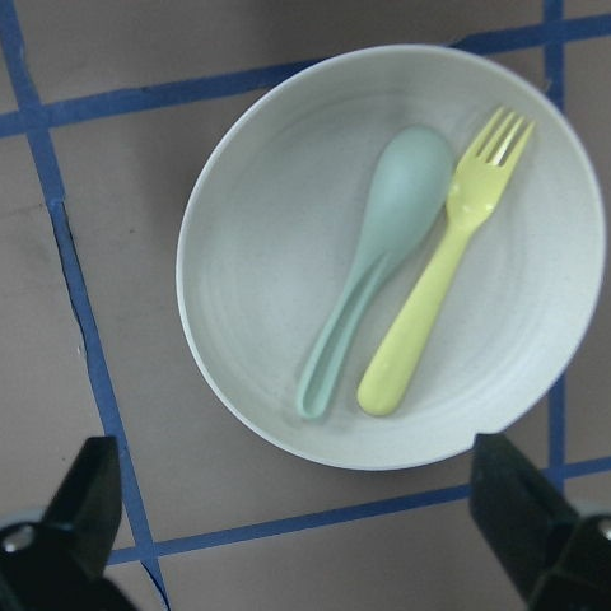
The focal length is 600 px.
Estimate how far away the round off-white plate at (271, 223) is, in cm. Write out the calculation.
Real size ~ 19.6 cm
Opposite edges: (193, 356), (587, 159)
Size in the image = sqrt((587 - 193)**2 + (356 - 159)**2) = 441 px
Depth = focal length * real size / size in the image = 600 * 19.6 / 441 = 26.7 cm
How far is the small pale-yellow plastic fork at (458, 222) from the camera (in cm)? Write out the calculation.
Real size ~ 15.7 cm
Opposite edges: (366, 412), (512, 112)
Size in the image = sqrt((512 - 366)**2 + (412 - 112)**2) = 334 px
Depth = focal length * real size / size in the image = 600 * 15.7 / 334 = 28.2 cm
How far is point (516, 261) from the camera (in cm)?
30.0
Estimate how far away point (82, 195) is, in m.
0.275
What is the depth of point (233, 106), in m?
0.269
